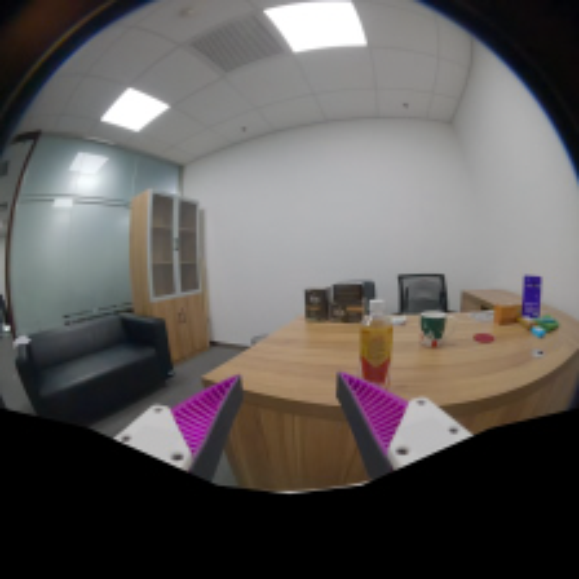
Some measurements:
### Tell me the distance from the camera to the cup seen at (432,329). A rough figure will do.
It's 56 centimeters away.

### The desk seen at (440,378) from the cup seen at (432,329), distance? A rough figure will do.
The distance is about 20 centimeters.

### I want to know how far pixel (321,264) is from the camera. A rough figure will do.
About 215 centimeters.

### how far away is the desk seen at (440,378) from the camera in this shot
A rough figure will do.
Maybe 39 centimeters.

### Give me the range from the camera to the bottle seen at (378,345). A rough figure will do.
Roughly 39 centimeters from the viewpoint.

